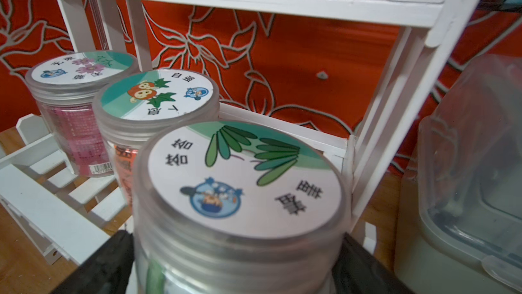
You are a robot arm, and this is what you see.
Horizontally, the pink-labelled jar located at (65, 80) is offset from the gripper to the left.
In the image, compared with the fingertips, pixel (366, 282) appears lower.
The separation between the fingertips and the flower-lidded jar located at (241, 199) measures 4.1 cm.
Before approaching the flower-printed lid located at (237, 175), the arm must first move 0.2 cm right and 3.8 cm up.
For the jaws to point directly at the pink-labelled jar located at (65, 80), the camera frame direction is up.
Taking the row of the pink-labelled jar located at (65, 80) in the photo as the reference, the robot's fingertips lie below it.
